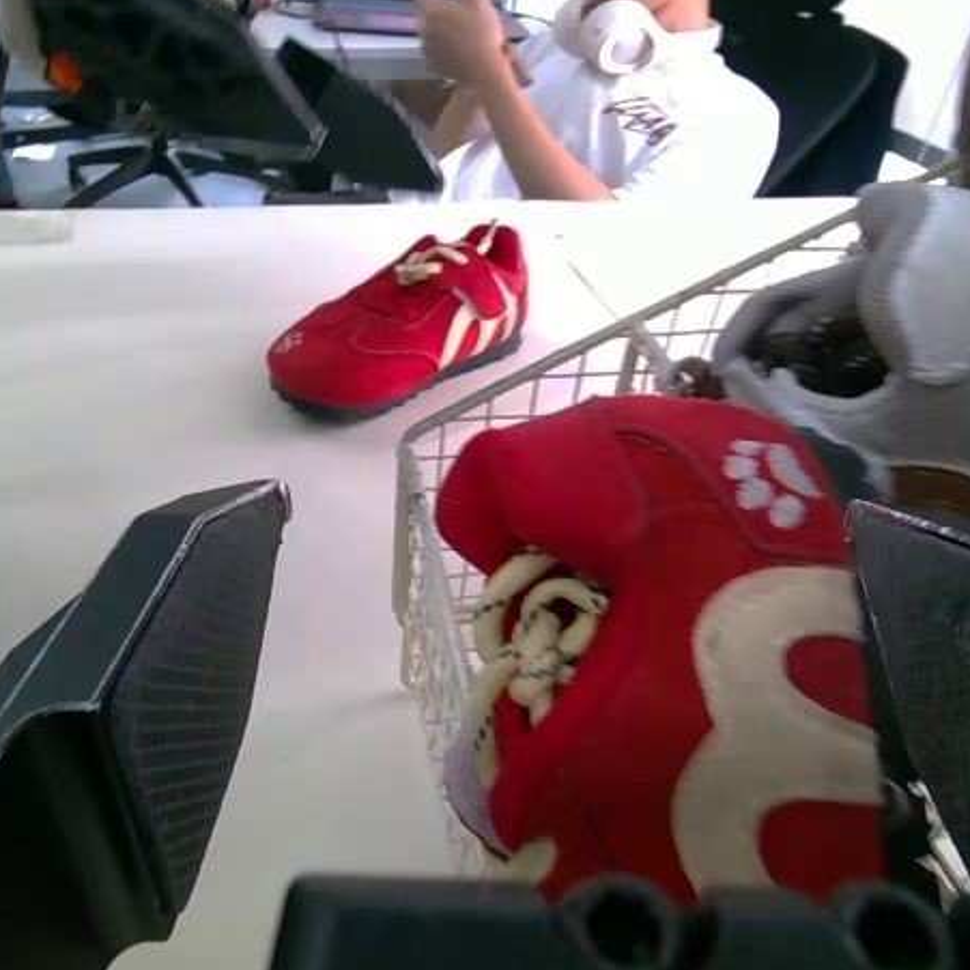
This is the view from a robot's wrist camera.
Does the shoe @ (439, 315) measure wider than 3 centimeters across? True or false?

true

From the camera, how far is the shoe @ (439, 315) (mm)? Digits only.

430

